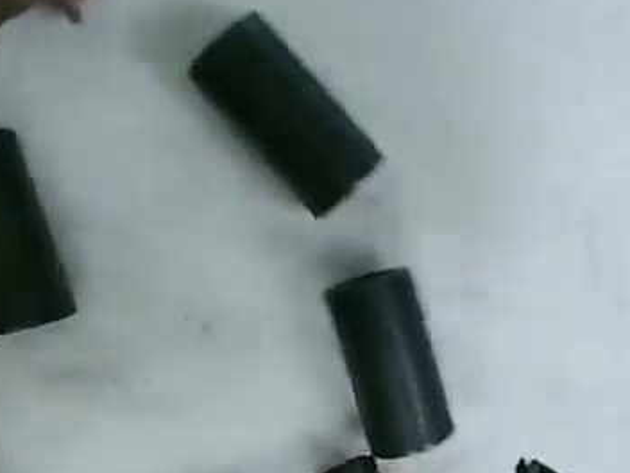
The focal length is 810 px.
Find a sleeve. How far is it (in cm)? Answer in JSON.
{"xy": [387, 362], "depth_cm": 15.2}
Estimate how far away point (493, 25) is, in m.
0.160
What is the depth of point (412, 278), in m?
0.157
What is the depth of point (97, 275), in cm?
15.4
